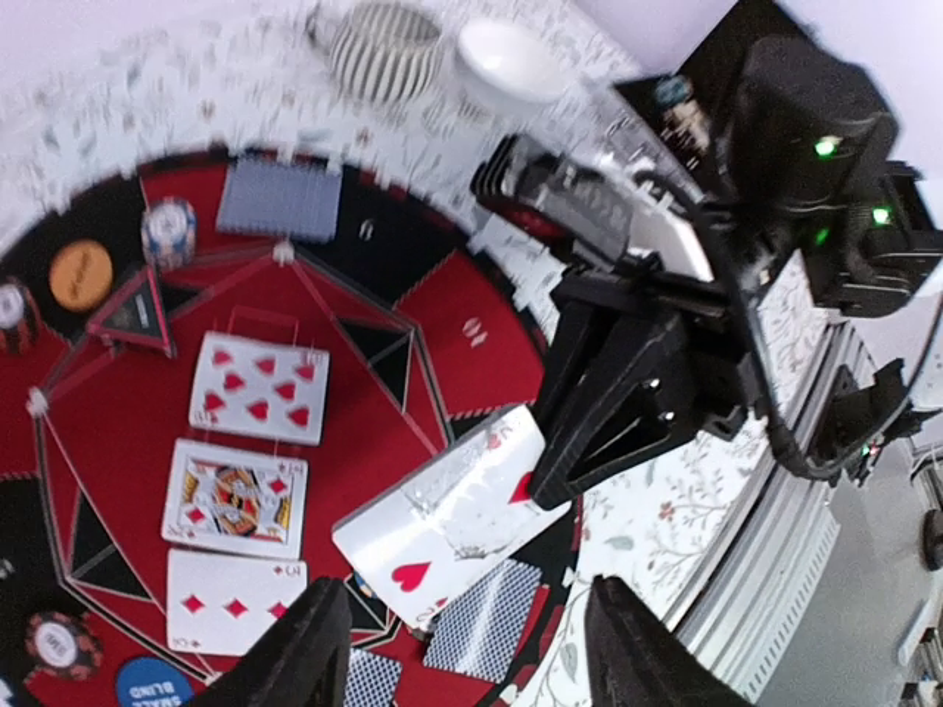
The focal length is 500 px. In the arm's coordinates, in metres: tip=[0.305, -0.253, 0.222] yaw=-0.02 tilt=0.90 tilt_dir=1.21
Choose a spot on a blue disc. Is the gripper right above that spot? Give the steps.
Blue disc: at (149, 681)
Where the gripper would land: (379, 574)
Error right in the image ≈ -0.111 m
Error up in the image ≈ -0.089 m
Image right, in the arm's axes = (cos(yaw), sin(yaw)) = (cos(-0.02), sin(-0.02)) = (1.000, -0.020)
Image up, in the arm's axes = (-sin(yaw), cos(yaw)) = (0.020, 1.000)
Move = error right · image right + error up · image up = -0.111 · (1.000, -0.020) + (-0.089) · (0.020, 1.000) = (-0.113, -0.087) m
Goal = tip + move = (0.305, -0.253) + (-0.113, -0.087) = (0.192, -0.340) m
Length of the move = √((-0.113)² + (-0.087)²) = 0.143 m
Lined up (within 0.02 m)? 0.143 ≥ 0.02, so no
